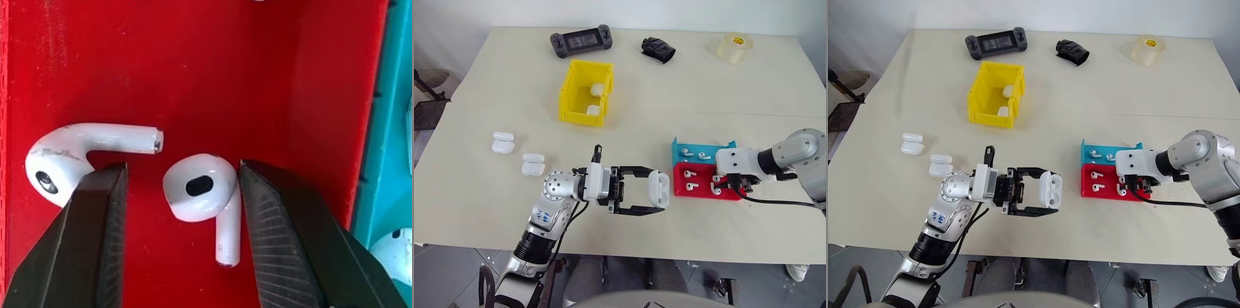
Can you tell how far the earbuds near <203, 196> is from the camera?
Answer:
About 10 cm.
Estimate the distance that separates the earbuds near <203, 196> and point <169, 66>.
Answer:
About 3 cm.
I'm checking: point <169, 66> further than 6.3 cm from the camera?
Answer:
Yes.
